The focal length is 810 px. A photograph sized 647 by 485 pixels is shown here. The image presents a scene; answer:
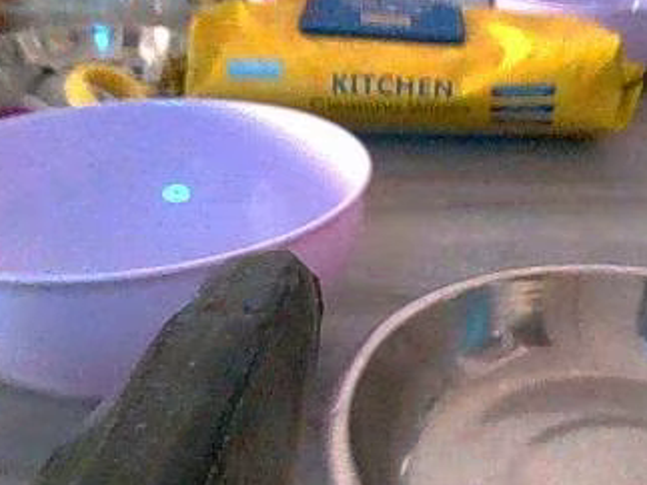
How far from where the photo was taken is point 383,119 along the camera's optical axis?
423 mm

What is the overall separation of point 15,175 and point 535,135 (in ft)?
0.93

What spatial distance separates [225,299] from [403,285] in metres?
0.22

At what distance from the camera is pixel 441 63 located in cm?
41.4

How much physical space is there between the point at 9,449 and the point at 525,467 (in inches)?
5.45

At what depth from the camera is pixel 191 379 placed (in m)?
0.07

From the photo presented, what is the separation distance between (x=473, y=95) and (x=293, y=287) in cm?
33.2

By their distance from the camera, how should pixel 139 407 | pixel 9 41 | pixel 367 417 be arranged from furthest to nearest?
1. pixel 9 41
2. pixel 367 417
3. pixel 139 407

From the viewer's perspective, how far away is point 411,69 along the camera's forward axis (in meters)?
0.41

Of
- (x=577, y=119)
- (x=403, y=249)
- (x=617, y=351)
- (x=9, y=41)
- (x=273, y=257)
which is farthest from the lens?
(x=9, y=41)

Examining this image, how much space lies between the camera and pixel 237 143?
0.963 feet

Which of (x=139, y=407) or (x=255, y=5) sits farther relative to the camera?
(x=255, y=5)

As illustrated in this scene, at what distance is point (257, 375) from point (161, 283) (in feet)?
0.39

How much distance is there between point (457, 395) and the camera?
0.22 metres

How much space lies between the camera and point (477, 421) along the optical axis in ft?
0.69

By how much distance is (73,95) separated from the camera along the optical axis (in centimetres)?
35.0

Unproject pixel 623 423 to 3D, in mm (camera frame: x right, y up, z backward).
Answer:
(82, -49, -211)

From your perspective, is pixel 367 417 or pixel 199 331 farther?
pixel 367 417

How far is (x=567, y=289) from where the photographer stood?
23.8 cm

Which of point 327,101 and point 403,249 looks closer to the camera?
point 403,249

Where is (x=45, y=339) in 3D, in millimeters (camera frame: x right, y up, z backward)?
(-66, -24, -206)

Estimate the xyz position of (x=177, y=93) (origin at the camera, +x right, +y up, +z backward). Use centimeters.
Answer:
(-7.5, 7.8, -43.8)
